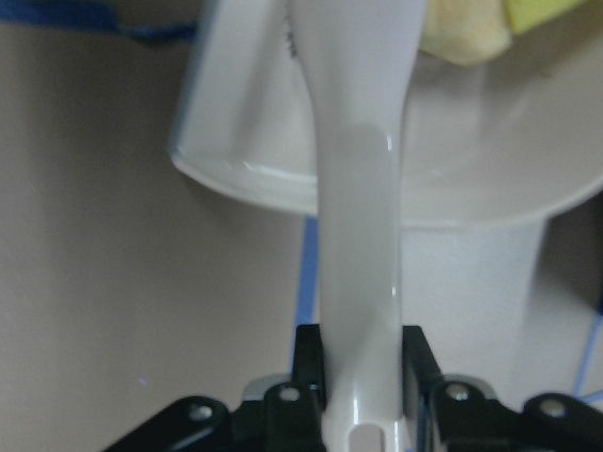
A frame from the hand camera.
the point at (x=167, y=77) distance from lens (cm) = 19
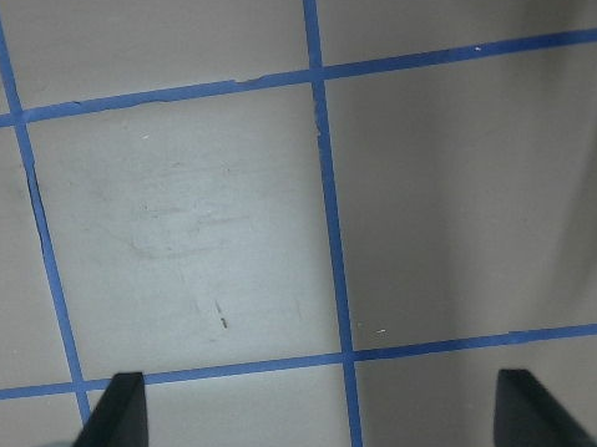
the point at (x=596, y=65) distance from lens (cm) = 45
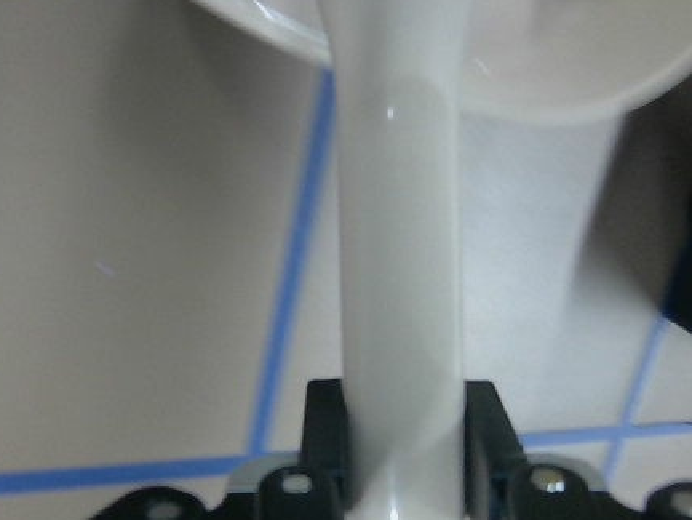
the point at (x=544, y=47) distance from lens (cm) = 31
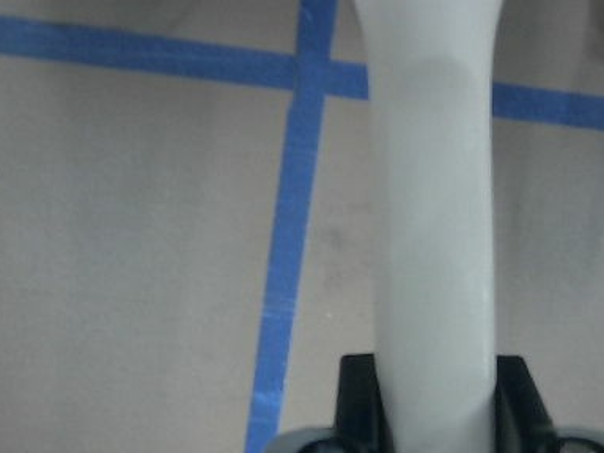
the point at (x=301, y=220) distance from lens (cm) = 21
